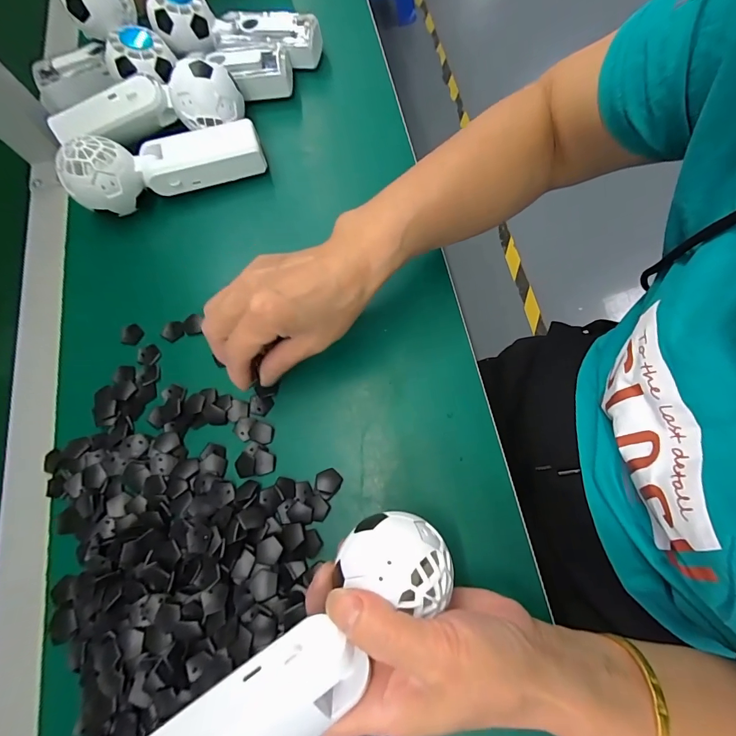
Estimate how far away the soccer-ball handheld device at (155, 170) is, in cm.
35.2
